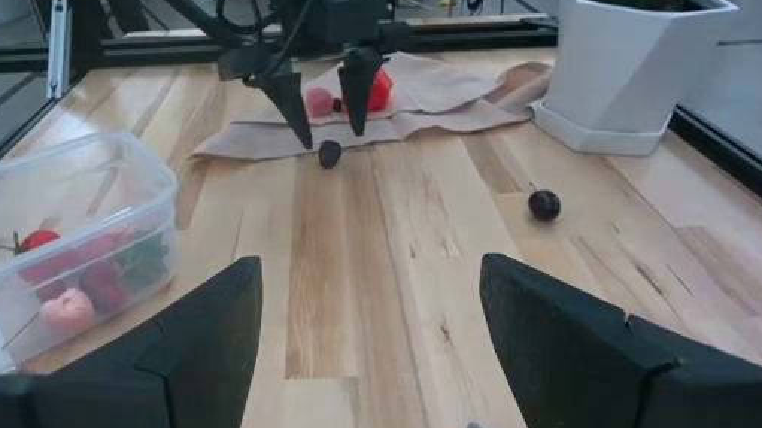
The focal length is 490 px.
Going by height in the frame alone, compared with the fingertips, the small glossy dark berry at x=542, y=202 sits higher.
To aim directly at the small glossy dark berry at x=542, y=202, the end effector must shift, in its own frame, down.
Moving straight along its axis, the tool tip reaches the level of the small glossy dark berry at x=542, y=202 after 11 in.
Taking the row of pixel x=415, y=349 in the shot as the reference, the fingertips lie above it.
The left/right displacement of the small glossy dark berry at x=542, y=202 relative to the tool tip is 7 in to the right.
